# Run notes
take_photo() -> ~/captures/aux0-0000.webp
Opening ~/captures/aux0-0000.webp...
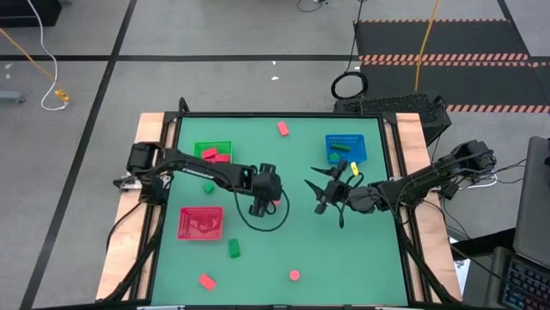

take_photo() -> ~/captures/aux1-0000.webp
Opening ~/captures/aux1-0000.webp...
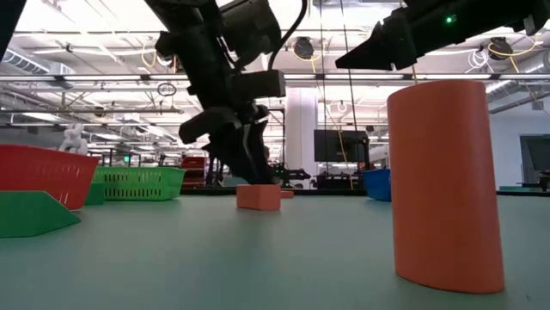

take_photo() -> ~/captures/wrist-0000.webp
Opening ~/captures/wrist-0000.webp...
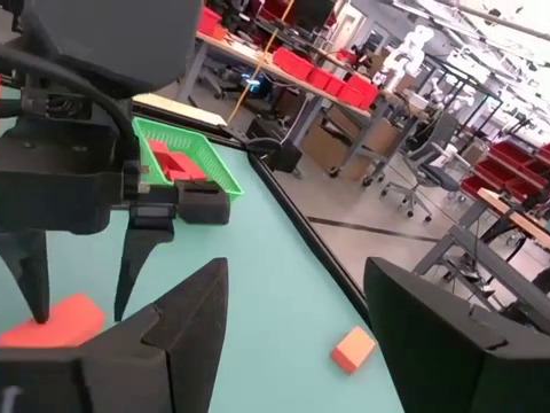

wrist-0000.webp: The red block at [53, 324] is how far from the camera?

0.24 meters

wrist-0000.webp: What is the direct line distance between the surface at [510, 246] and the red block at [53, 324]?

3.07 meters

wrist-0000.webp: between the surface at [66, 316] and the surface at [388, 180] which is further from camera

the surface at [388, 180]

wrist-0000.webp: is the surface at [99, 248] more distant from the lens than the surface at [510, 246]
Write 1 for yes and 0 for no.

0

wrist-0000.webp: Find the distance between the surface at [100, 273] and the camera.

0.32 meters

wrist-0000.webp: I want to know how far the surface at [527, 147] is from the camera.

4.12 meters

